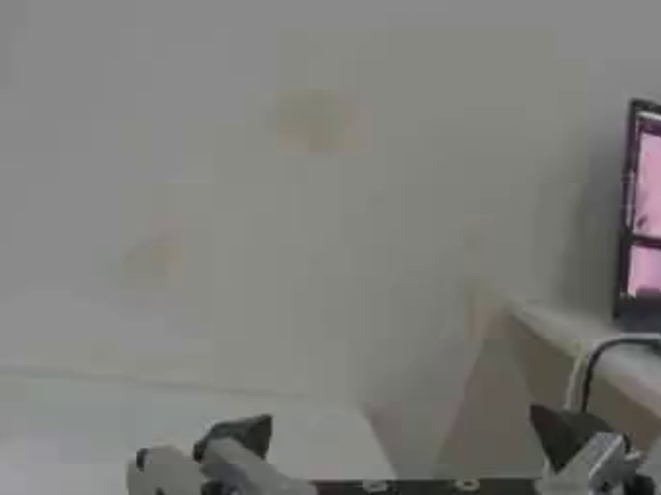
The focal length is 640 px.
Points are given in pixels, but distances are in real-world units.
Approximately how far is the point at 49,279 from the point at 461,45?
51.1cm

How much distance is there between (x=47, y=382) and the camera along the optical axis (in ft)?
2.232

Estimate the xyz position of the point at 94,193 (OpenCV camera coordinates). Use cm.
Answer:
(-24.2, -5.5, 67.7)

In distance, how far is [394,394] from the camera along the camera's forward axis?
2.495 feet

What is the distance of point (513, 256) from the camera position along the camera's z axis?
757 millimetres

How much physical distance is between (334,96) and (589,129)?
0.312 meters

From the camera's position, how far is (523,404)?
787mm

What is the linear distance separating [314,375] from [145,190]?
0.916 ft

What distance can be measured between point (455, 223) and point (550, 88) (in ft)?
0.633

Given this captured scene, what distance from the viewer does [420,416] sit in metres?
0.770

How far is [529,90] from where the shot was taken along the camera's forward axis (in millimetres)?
730

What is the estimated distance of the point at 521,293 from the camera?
0.766 metres

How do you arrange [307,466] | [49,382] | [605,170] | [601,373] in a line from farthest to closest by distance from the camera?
1. [605,170]
2. [49,382]
3. [307,466]
4. [601,373]

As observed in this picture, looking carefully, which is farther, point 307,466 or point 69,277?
point 69,277

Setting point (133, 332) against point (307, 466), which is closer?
point (307, 466)

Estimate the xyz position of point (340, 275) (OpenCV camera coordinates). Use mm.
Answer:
(13, 33, 729)

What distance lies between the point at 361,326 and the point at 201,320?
0.181m

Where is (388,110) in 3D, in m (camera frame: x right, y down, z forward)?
(0.066, -0.151, 0.709)

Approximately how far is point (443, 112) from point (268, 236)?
24.2 cm

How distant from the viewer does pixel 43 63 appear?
65.0 cm

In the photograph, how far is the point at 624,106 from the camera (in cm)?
75.3

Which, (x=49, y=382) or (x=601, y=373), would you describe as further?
(x=49, y=382)

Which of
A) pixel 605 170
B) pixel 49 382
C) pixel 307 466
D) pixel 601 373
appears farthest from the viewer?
pixel 605 170
